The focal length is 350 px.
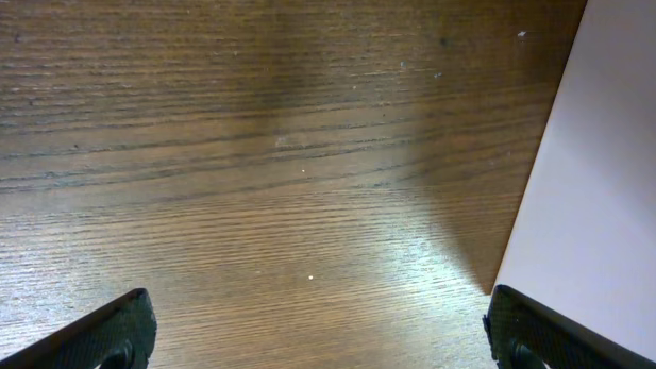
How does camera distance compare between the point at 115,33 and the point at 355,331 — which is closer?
the point at 115,33

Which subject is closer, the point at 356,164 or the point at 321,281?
the point at 356,164

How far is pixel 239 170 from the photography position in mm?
131

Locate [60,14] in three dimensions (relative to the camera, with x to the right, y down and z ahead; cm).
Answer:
(-7.8, -5.0, 9.9)

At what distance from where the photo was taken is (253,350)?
6.75 inches

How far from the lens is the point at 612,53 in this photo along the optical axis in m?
0.123

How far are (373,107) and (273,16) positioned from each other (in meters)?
0.048

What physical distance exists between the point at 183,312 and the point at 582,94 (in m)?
0.190

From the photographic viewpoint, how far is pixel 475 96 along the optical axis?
139 mm

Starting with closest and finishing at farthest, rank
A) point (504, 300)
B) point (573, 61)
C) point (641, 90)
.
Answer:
1. point (504, 300)
2. point (641, 90)
3. point (573, 61)

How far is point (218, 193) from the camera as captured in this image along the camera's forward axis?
0.436ft

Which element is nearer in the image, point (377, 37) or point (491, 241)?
point (377, 37)

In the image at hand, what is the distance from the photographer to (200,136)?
0.122 metres

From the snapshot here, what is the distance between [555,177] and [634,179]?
0.033 m

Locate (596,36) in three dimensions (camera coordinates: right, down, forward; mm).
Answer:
(101, -56, 130)

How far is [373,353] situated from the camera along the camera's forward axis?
19.2 cm

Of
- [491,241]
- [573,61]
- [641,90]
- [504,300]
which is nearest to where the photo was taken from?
[504,300]

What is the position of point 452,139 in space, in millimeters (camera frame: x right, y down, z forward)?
(52, -19, 145)

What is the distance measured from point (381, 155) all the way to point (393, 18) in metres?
0.051

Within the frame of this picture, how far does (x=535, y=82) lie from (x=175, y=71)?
13.9 centimetres

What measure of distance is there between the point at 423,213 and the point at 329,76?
7.6 centimetres

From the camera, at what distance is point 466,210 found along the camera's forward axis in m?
0.163

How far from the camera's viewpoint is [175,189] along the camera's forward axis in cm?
12.9
